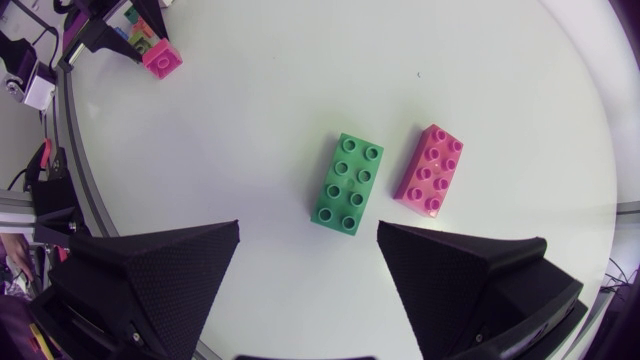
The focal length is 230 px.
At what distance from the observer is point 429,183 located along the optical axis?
14.6 centimetres

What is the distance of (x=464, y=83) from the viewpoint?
6.85 inches

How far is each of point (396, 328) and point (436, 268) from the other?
0.134 meters

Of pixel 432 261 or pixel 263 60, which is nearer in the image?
pixel 432 261

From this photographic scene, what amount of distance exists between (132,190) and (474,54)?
1.264ft

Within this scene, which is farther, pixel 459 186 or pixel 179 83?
pixel 179 83

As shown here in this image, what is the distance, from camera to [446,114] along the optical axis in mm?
170

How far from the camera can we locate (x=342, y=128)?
0.173m

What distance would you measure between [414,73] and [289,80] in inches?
4.38

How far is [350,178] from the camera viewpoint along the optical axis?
0.487 feet

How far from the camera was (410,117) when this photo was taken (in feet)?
0.563

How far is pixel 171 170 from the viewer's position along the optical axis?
0.574 ft

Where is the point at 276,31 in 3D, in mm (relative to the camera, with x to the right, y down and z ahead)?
(-34, -131, 189)

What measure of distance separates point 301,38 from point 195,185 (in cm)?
16.1

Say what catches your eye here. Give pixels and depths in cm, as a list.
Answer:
- large red brick [428,171]: 14.5 cm
- large green brick [348,182]: 14.8 cm

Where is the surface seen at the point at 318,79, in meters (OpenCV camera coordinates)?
(0.006, -0.074, 0.179)

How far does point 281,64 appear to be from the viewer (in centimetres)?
18.3

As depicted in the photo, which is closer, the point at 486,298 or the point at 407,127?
the point at 486,298
